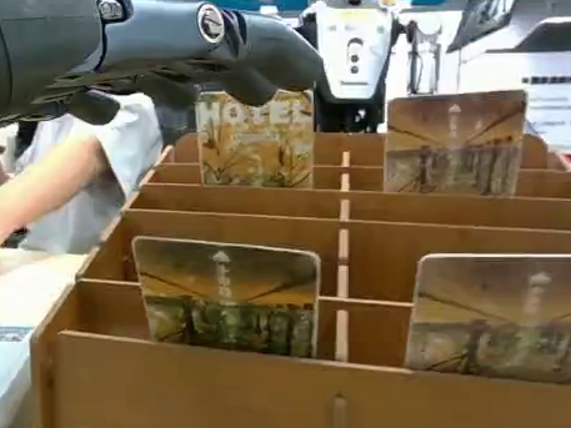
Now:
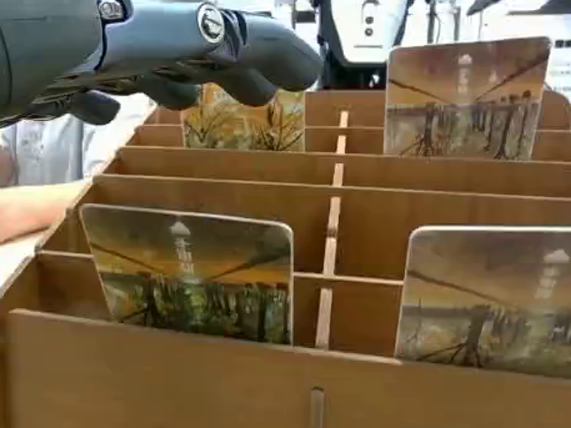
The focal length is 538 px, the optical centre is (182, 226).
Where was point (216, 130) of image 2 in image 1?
[232, 169]
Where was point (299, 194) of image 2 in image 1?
[310, 226]
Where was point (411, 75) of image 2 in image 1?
[407, 122]
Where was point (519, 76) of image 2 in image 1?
[501, 123]
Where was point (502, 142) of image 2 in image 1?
[489, 180]
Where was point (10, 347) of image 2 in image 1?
[59, 366]
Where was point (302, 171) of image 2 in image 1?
[312, 206]
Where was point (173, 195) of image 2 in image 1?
[197, 227]
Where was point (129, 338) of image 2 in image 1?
[170, 355]
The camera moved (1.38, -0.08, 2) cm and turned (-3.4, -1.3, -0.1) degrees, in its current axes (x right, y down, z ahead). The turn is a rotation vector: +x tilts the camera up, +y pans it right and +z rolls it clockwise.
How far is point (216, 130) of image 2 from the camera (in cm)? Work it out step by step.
Same point in image 1: (232, 169)
Lens distortion: small
With the camera's turn undone = (232, 169) rotated by (3.4, 1.3, 0.1) degrees = (245, 136)
Parallax in x = 245 − 216 = 29 px
Pixels from centre = 245 − 182 = 63 px
Depth = (focal length × move right − pixels from centre × move ahead) ÷ parallax = (538 × 1.38 − 63 × 2) ÷ 29 = (742.44 − 126) ÷ 29 = 616.44 ÷ 29 = 21.3 cm
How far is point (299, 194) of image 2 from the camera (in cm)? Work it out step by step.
Same point in image 1: (310, 226)
Lens distortion: small
With the camera's turn undone = (310, 226) rotated by (3.4, 1.3, 0.1) degrees = (323, 194)
Parallax in x = 323 − 299 = 24 px
Pixels from centre = 323 − 182 = 141 px
Depth = (focal length × move right − pixels from centre × move ahead) ÷ parallax = (538 × 1.38 − 141 × 2) ÷ 24 = (742.44 − 282) ÷ 24 = 460.44 ÷ 24 = 19.2 cm
